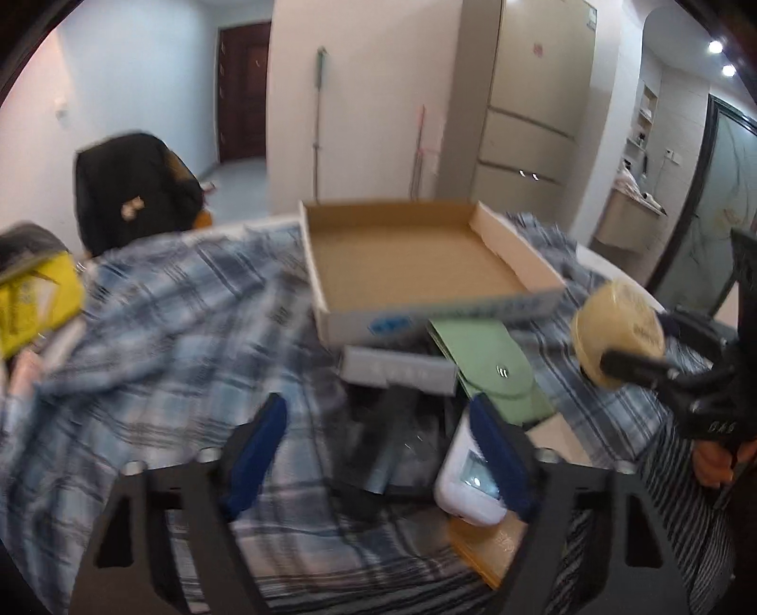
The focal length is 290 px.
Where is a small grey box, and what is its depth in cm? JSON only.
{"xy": [398, 372], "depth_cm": 16.0}
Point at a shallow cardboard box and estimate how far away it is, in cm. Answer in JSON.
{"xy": [417, 265], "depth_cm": 30.8}
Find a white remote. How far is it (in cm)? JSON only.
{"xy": [466, 478], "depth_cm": 11.8}
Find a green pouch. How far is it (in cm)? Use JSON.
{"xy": [492, 369], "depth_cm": 18.3}
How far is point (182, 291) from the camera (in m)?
0.232
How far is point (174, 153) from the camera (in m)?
0.888
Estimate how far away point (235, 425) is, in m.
0.160
